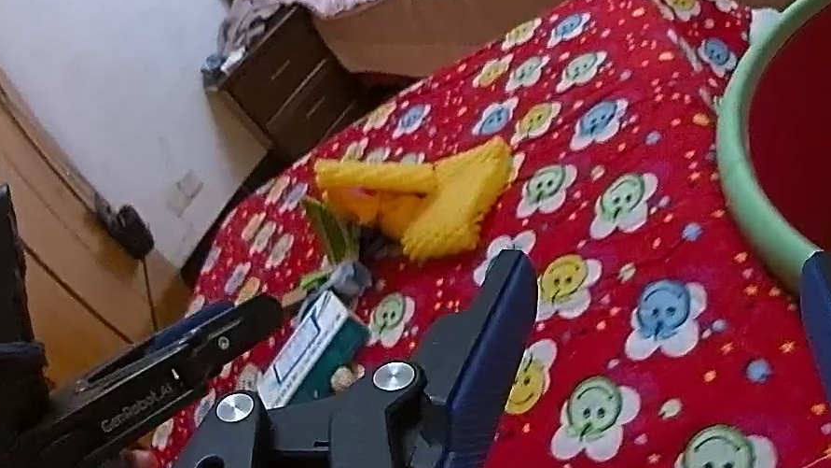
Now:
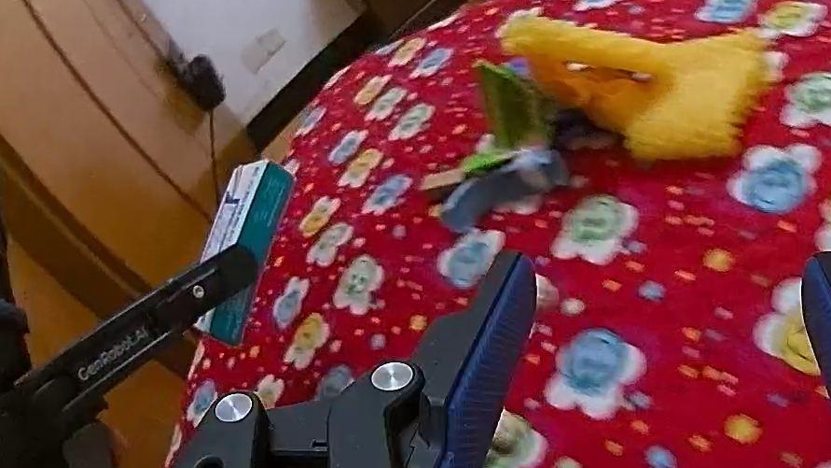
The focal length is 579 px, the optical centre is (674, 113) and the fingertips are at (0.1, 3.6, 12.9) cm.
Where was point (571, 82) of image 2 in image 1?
[356, 207]
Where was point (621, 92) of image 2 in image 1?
[401, 208]
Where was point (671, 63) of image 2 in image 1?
[437, 179]
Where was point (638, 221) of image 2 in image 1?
[415, 310]
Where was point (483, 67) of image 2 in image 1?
[309, 202]
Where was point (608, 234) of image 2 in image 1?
[397, 322]
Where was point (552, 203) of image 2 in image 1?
[364, 304]
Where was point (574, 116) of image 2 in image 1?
[373, 233]
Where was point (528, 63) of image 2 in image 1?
[328, 196]
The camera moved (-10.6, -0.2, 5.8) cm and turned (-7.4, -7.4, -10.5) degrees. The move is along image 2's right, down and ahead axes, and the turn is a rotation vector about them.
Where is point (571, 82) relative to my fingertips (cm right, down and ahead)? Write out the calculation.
In image 1: (356, 207)
Lens distortion: too large to triangulate
Estimated depth ≈ 28.5 cm
Right of the camera = (x − centre x) × depth ÷ focal length = (571 − 674) × 28.5 ÷ 579 = -5.1 cm
Down from the camera = (y − centre y) × depth ÷ focal length = (82 − 113) × 28.5 ÷ 579 = -1.5 cm
Offset = (right, down, depth) − fingertips = (-5.1, -1.5, 28.5) − (0.1, 3.6, 12.9) = (-5.2, -5.1, 15.6) cm
Is that point where the fingertips would close? no
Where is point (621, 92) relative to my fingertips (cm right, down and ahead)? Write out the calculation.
In image 1: (401, 208)
Lens distortion: too large to triangulate
Estimated depth ≈ 29.6 cm
Right of the camera = (x − centre x) × depth ÷ focal length = (621 − 674) × 29.6 ÷ 579 = -2.7 cm
Down from the camera = (y − centre y) × depth ÷ focal length = (92 − 113) × 29.6 ÷ 579 = -1.1 cm
Offset = (right, down, depth) − fingertips = (-2.7, -1.1, 29.6) − (0.1, 3.6, 12.9) = (-2.8, -4.7, 16.7) cm
Is that point where the fingertips would close? no
